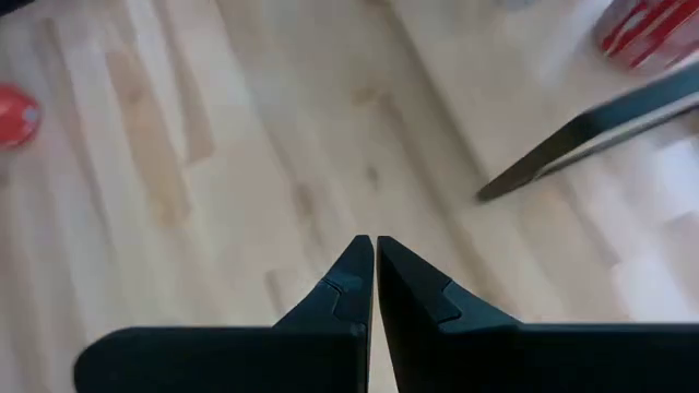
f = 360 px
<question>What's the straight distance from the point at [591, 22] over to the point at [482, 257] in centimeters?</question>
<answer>20.7 cm</answer>
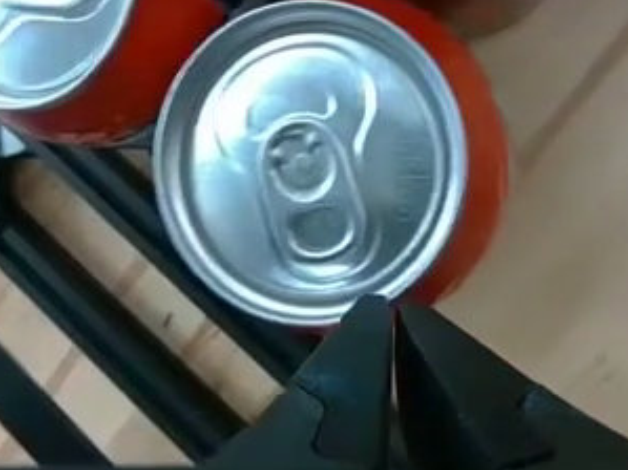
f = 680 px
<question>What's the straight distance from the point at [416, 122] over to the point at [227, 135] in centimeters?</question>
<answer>3.4 cm</answer>
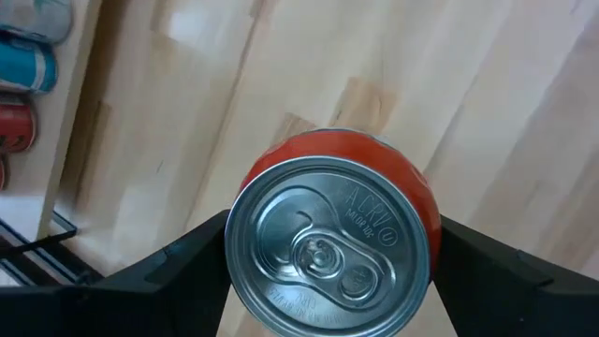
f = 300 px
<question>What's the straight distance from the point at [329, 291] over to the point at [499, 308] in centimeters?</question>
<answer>4.0 cm</answer>
